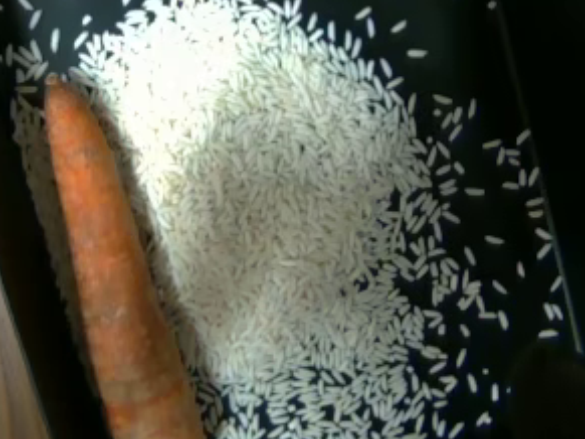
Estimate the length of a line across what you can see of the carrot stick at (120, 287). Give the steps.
Actual size ≈ 2.0 cm
Edge pixels: (82, 299), (149, 278)
Size in the image = √((149 - 82)² + (299 - 278)²) = 70 px
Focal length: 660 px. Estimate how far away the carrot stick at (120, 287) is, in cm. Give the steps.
Depth = focal length · actual size / size in the image = 660 · 2.0 / 70 = 18.9 cm
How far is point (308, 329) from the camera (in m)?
0.22
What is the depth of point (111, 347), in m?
0.19
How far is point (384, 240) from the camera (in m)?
0.22
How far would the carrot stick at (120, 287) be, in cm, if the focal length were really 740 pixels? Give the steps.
Depth = focal length · actual size / size in the image = 740 · 2.0 / 70 = 21.1 cm
